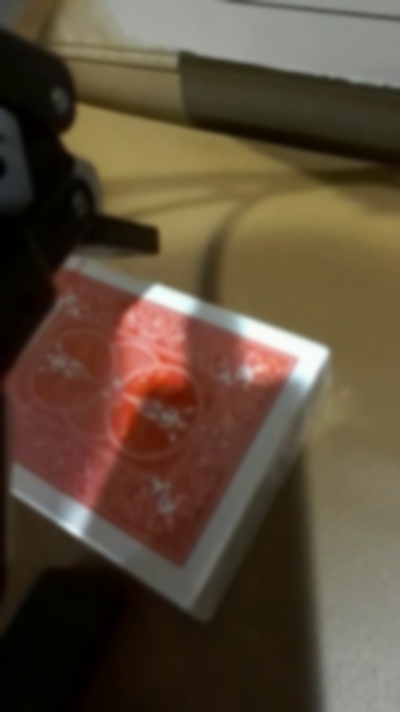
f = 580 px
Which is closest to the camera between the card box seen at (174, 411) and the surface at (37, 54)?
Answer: The surface at (37, 54).
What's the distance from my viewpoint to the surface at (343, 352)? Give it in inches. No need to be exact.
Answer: About 7 inches.
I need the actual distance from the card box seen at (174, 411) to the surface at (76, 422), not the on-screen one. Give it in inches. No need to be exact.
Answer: About 1 inch.
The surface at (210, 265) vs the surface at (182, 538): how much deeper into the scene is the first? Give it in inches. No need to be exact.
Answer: About 3 inches.
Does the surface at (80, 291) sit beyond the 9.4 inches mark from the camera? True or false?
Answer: False.
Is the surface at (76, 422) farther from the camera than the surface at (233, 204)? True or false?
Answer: False.
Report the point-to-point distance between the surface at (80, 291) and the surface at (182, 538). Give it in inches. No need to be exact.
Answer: About 3 inches.
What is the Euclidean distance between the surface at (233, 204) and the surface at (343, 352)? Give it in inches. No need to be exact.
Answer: About 3 inches.
